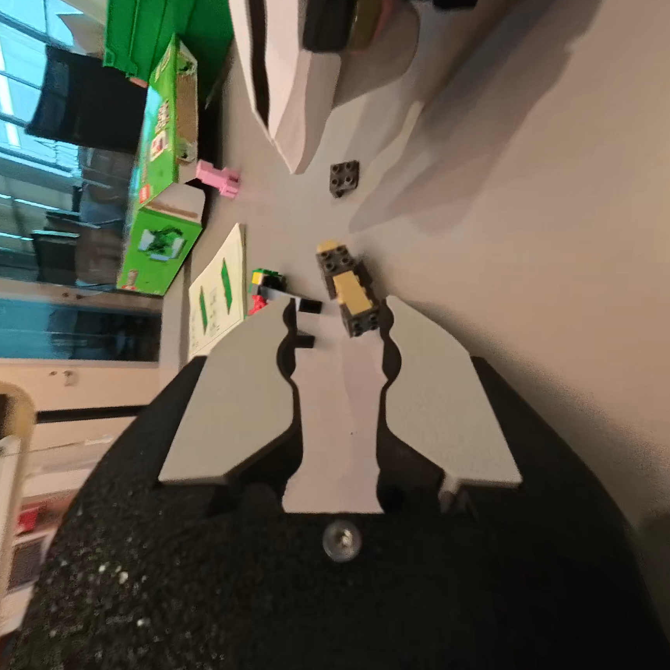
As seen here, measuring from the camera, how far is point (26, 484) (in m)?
2.709

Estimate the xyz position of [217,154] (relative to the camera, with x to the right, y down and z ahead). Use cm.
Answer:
(-15.2, -23.5, 39.8)

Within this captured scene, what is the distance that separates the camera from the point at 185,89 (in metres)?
0.364

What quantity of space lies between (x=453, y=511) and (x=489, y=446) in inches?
0.62

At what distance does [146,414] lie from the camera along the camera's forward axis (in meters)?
0.077

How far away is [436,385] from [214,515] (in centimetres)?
5.9

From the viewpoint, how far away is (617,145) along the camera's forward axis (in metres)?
0.083

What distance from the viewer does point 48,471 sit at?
284.8 cm

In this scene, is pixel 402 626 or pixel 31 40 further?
pixel 31 40

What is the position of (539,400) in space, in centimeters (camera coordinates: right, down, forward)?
(6.2, 2.0, 9.6)

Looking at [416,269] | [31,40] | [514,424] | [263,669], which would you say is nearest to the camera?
[263,669]

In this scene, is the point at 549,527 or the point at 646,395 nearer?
the point at 549,527

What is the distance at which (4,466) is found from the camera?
1.072 feet

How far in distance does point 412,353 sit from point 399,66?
0.114 metres

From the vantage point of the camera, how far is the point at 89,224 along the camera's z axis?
308.5 centimetres

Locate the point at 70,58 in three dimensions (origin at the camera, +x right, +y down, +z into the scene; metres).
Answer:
(-0.965, -1.014, 1.111)

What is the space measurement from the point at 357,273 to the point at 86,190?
425.5cm

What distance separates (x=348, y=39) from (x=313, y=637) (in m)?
0.141

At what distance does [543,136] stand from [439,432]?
10.1 cm

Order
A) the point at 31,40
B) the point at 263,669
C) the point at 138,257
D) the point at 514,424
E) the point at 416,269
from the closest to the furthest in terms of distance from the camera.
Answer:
the point at 263,669, the point at 514,424, the point at 416,269, the point at 138,257, the point at 31,40

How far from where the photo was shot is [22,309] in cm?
313.2

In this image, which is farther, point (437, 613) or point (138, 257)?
point (138, 257)

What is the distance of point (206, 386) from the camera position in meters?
0.084
